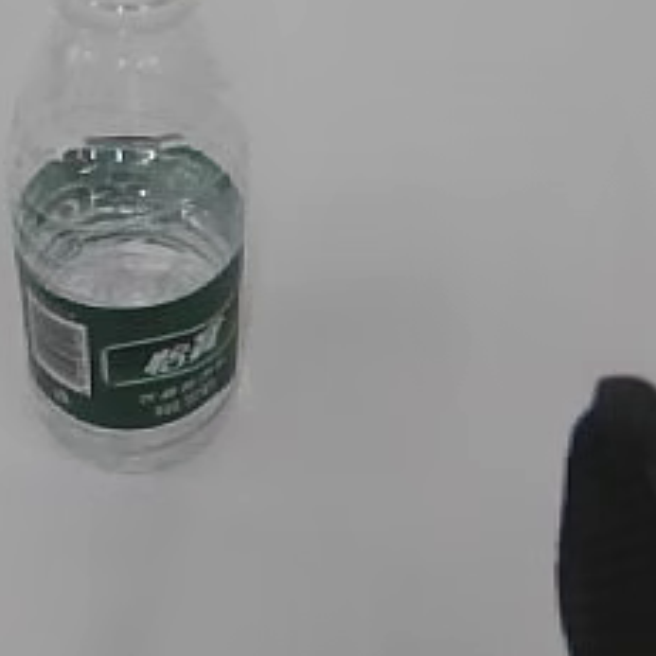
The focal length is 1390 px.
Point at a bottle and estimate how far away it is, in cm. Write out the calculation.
Position in the image: (129, 203)
Opposite edges: (9, 178), (245, 178)
Size in the image = 245 - 9 = 236 px
Real size ≈ 5.8 cm
Distance from the camera = focal length * real size / size in the image = 1390 * 5.8 / 236 = 34.2 cm
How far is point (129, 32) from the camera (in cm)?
30.9
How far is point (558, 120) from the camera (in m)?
0.50
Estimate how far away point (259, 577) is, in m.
0.38
